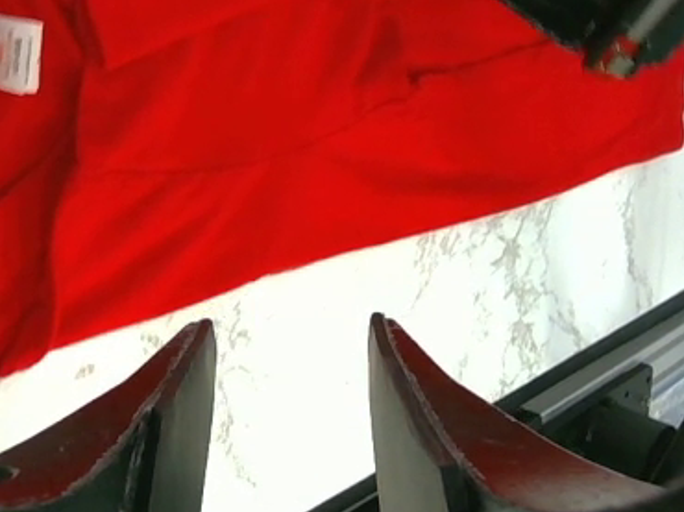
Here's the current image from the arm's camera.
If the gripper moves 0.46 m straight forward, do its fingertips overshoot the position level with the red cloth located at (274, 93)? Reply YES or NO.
YES
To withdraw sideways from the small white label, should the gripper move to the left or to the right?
right
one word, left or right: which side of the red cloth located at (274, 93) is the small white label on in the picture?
left
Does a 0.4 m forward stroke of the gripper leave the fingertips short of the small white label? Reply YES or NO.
NO
